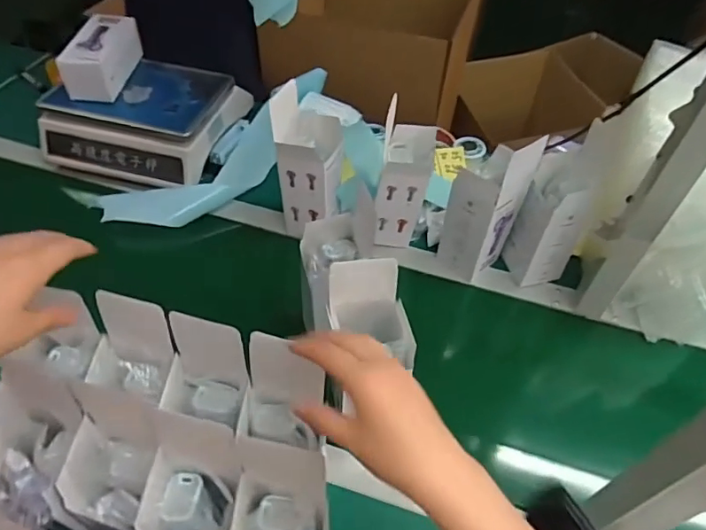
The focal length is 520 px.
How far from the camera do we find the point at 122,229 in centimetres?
82.0

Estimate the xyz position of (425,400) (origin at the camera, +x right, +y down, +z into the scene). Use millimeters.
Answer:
(46, 86, 327)

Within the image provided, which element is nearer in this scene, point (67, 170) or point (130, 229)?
point (130, 229)

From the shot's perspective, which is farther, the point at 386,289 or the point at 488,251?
the point at 488,251

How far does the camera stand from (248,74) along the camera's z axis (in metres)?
1.081

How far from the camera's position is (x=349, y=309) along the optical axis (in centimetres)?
54.9

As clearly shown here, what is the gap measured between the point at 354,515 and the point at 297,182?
0.445 m

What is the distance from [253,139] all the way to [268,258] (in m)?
0.225

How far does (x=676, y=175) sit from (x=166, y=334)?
54.8 cm

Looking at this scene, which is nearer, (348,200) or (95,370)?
(95,370)

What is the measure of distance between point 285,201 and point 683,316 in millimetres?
594

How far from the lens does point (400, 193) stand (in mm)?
740

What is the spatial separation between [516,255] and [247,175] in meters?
0.472

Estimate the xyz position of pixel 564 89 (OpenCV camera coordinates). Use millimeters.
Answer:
(660, -548, 1610)

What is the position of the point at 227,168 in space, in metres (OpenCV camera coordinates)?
(-0.223, -0.170, 0.917)

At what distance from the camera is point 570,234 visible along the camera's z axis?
28.65 inches

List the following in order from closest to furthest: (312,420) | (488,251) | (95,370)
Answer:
(312,420)
(95,370)
(488,251)

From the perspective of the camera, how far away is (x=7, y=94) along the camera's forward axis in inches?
43.72

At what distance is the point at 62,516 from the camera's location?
43.0 cm

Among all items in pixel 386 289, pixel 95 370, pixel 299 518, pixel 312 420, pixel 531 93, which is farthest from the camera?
pixel 531 93

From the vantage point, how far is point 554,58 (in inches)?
62.85

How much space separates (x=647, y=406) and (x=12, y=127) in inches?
53.95

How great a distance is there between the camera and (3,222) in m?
0.932
